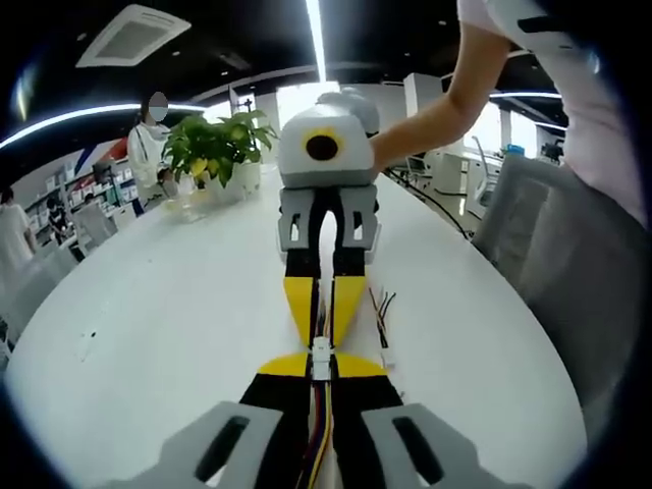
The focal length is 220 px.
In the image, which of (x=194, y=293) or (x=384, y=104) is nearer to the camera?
(x=194, y=293)

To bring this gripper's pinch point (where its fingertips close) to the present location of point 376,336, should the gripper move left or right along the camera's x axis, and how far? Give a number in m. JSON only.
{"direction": "right", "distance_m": 0.049}

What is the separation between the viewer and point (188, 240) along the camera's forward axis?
413 mm

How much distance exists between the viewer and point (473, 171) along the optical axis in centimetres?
214.6

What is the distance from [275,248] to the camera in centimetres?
33.9

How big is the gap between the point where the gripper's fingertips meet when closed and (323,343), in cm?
0.9

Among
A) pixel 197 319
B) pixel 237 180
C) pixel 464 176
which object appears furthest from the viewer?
pixel 464 176

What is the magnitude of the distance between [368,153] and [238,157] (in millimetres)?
569

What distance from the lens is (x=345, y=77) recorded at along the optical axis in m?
3.931

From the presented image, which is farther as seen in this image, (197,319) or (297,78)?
(297,78)

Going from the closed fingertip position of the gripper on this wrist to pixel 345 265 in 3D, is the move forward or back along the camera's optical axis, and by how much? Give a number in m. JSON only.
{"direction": "forward", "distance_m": 0.025}

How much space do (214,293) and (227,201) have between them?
443 millimetres

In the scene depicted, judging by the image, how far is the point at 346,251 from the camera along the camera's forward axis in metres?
0.154

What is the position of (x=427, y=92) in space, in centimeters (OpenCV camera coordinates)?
(247.7, -384.9, 358.3)

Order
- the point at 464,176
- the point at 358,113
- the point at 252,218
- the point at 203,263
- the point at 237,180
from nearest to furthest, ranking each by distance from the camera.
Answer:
the point at 358,113, the point at 203,263, the point at 252,218, the point at 237,180, the point at 464,176

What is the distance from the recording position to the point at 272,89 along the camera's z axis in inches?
161.47

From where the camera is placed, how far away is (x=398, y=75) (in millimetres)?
3766

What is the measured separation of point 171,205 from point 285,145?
0.637m

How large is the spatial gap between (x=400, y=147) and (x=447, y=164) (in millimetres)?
3572

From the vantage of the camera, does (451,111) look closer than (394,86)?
Yes

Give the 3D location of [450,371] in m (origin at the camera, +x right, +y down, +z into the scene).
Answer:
(0.102, 0.095, 0.130)

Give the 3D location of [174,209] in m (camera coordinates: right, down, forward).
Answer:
(-0.488, -0.143, 0.566)

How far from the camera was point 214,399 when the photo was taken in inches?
4.90

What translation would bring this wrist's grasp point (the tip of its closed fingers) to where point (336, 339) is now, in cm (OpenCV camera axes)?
(1.1, 0.6, 0.7)

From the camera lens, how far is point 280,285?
253mm

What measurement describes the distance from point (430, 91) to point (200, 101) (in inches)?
235.71

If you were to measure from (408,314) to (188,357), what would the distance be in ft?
0.724
